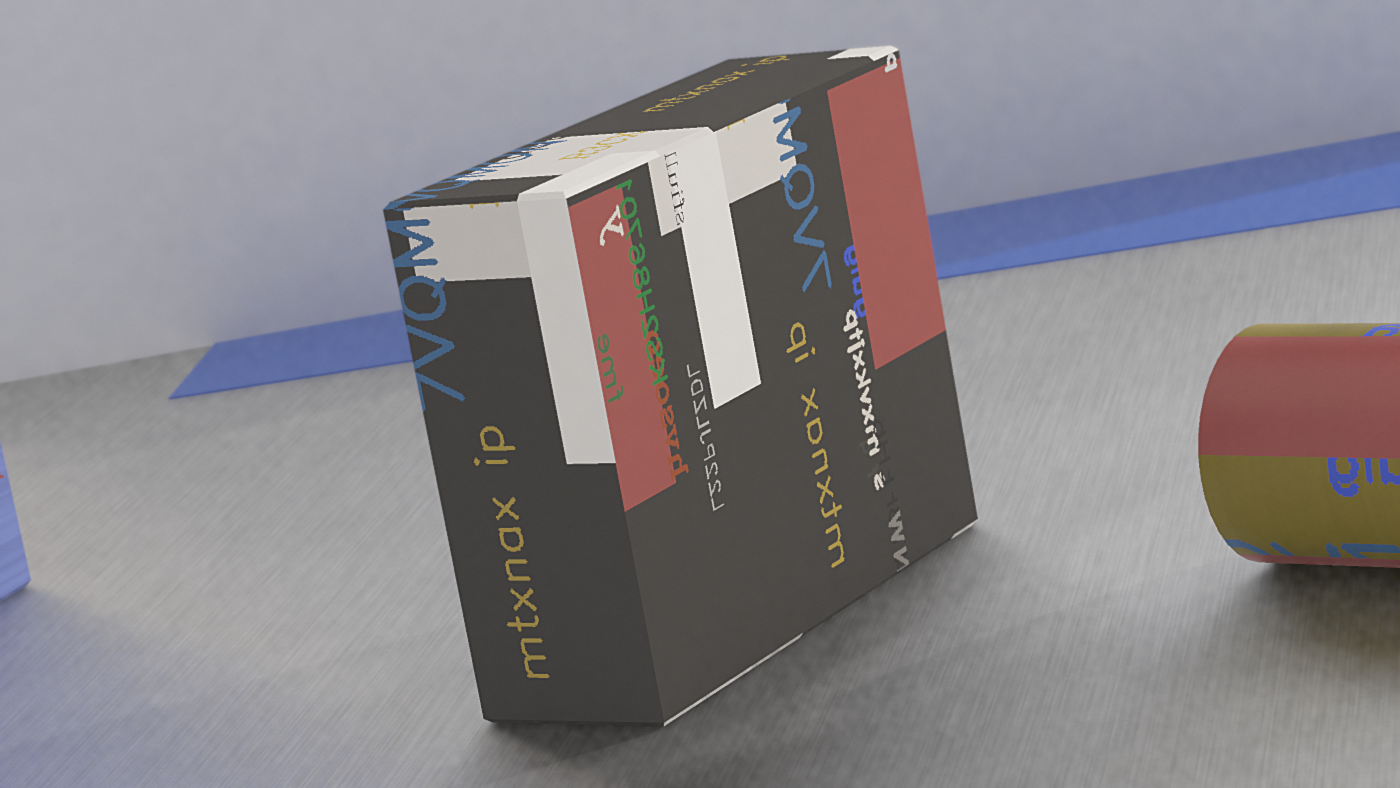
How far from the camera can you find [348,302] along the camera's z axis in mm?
874

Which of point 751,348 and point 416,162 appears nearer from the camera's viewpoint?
point 751,348

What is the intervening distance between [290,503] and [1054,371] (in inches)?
5.19

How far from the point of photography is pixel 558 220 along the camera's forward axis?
55.0 centimetres

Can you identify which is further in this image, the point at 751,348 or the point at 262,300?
the point at 262,300

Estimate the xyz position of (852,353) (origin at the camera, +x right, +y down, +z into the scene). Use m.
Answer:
(0.022, -0.006, 0.607)

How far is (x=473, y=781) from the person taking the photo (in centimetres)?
55.7

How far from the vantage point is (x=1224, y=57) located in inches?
34.11

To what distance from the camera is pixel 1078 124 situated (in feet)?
2.850

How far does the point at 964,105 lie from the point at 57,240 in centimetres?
18.7

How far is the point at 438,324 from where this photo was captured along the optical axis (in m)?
0.566

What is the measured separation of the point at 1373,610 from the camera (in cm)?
56.0

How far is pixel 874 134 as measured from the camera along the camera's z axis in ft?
2.013

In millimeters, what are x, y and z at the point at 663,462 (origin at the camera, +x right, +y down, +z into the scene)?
(-5, 9, 566)

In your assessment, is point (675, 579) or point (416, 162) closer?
point (675, 579)

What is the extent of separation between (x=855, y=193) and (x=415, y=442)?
16.8cm

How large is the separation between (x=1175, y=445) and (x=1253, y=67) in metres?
0.223

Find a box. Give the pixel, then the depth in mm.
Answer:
(682,382), 570 mm
